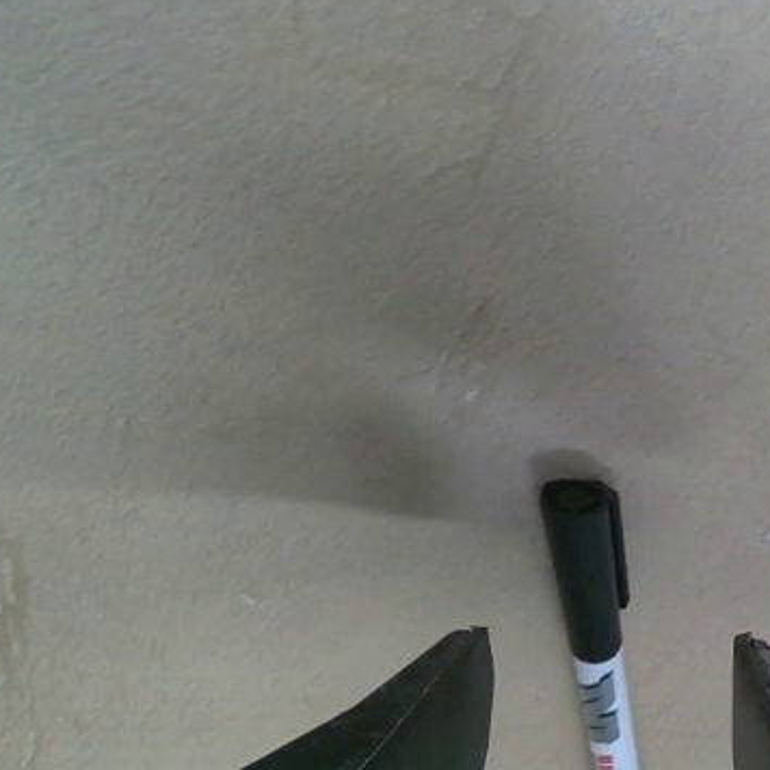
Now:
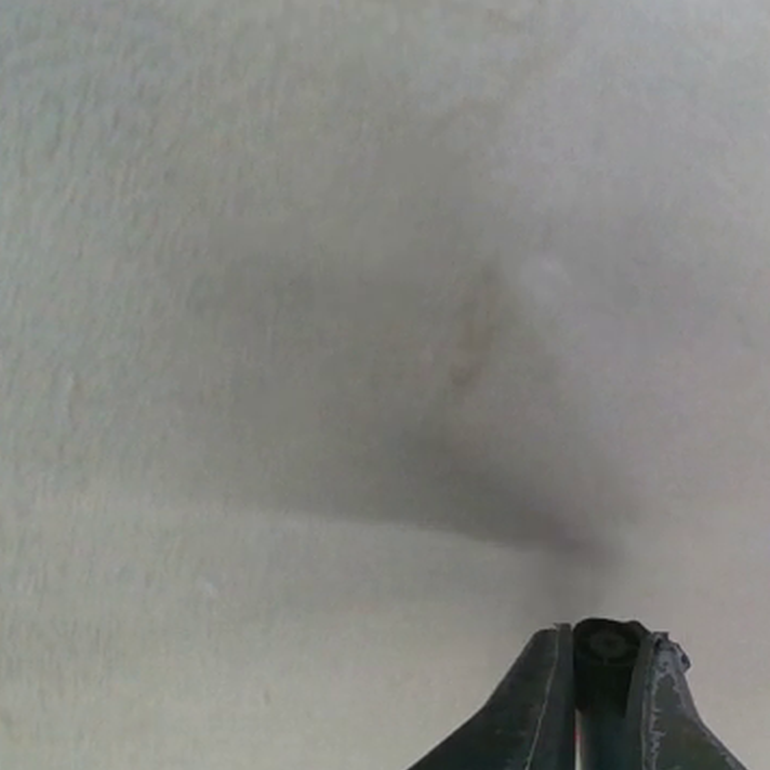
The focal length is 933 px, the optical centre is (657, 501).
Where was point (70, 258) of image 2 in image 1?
[116, 317]
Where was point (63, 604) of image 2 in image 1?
[122, 619]
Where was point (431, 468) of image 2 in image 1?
[442, 484]
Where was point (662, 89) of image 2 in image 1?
[625, 138]
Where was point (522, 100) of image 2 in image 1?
[500, 156]
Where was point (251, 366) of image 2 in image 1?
[276, 402]
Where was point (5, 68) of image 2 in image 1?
[57, 162]
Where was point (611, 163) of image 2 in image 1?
[584, 205]
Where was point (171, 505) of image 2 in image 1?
[213, 527]
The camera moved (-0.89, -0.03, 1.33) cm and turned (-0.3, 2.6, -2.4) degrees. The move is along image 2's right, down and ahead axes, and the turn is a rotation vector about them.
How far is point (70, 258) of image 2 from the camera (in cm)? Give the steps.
In image 1: (116, 317)
Lens distortion: too large to triangulate
Depth: about 10.8 cm
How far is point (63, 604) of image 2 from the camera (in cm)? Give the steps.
In image 1: (122, 619)
Lens distortion: small
With the camera's turn undone = (122, 619) rotated by (0.3, -2.6, 2.4) degrees = (60, 593)
Parallax in y = 593 - 604 = -11 px
Pixels from centre = 593 - 501 = 92 px
Depth = (focal length * move down - pixels from centre * move ahead) / parallax = (933 * (-0.03) - 92 * 1.33) / (-11) = (-27.99 - 122.36) / (-11) = -150.35 / (-11) = 13.7 cm
